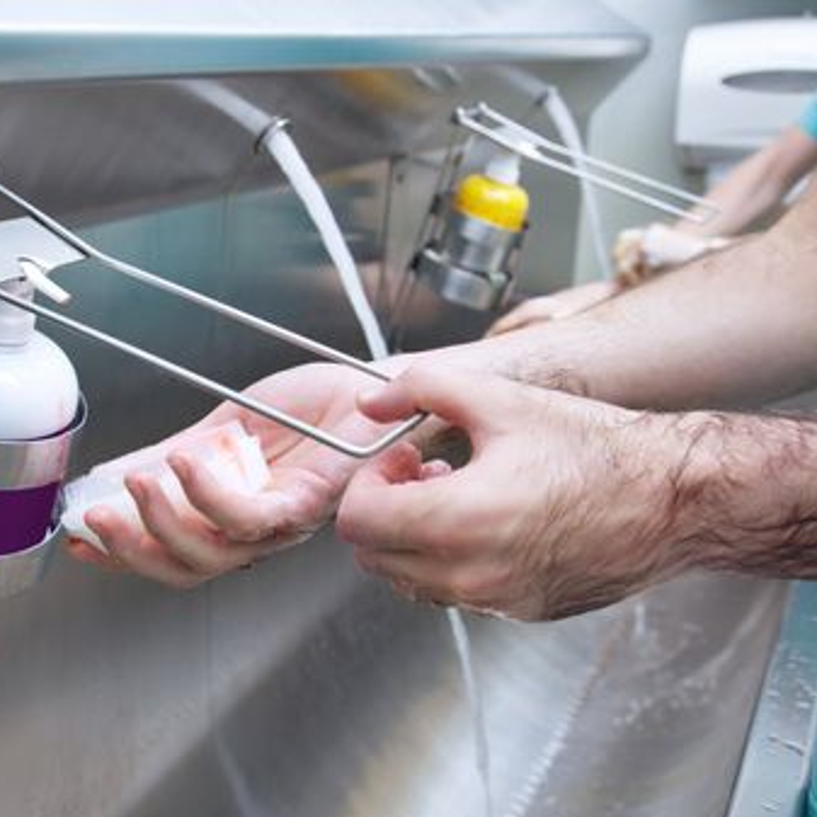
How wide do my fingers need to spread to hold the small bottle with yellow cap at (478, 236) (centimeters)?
~7.5 cm
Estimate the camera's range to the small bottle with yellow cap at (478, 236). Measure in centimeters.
~174.9 cm
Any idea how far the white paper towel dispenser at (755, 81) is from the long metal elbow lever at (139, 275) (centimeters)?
~180.1 cm
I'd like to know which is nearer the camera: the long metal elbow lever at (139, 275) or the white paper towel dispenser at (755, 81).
the long metal elbow lever
